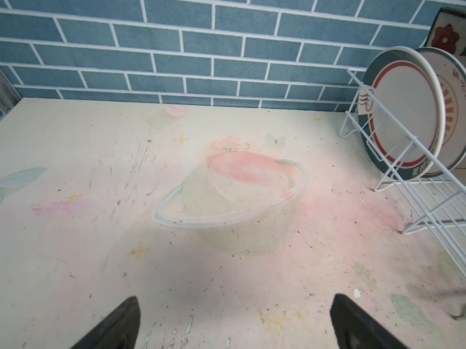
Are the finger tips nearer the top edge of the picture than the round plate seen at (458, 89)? No.
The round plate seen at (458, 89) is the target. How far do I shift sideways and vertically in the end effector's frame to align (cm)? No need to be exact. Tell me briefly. Go 28cm right and 8cm up.
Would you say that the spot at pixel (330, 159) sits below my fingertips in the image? No.
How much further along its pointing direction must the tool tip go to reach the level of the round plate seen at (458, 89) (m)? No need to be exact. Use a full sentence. Counting only the direction the gripper points, the round plate seen at (458, 89) is ahead of the jaw tips by 0.21m.
